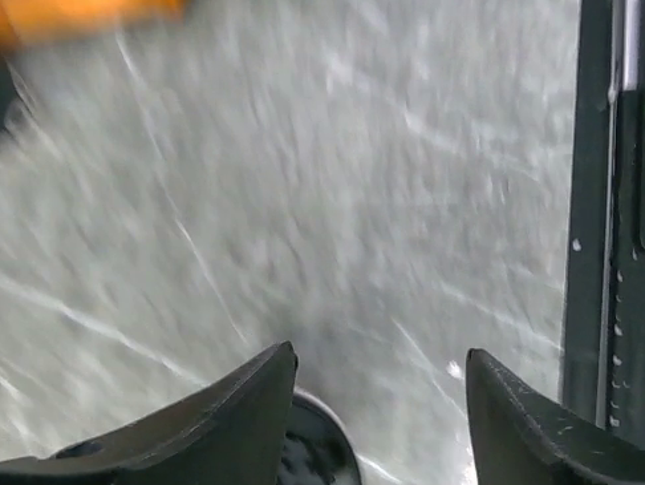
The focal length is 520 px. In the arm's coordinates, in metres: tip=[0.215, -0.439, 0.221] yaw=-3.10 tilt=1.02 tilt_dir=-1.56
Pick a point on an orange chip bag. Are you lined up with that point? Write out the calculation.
Orange chip bag: pixel (21, 7)
Going straight down, the gripper lands at: (376, 362)
Gap right in the picture ≈ -0.225 m
Gap up in the picture ≈ 0.216 m
Picture right, in the arm's axes = (cos(yaw), sin(yaw)) = (cos(-3.10), sin(-3.10)) = (-0.999, -0.042)
Picture up, in the arm's axes = (-sin(yaw), cos(yaw)) = (0.042, -0.999)
Move = gap right · picture right + gap up · picture up = -0.225 · (-0.999, -0.042) + 0.216 · (0.042, -0.999) = (0.234, -0.206) m
Target = tip + move = (0.215, -0.439) + (0.234, -0.206) = (0.449, -0.645) m
Distance to move = √(0.234² + (-0.206)²) = 0.312 m
Lined up (within 0.02 m)? 0.312 ≥ 0.02, so no
